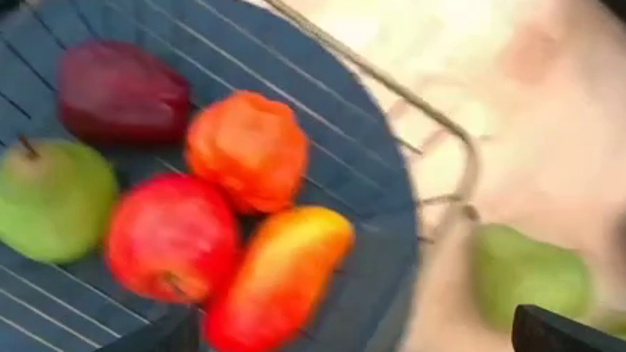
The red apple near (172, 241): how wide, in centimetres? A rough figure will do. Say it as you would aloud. eight centimetres
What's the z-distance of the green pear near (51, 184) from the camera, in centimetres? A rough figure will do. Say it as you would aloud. twenty-five centimetres
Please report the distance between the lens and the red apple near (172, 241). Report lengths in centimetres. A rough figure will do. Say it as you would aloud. twenty-six centimetres
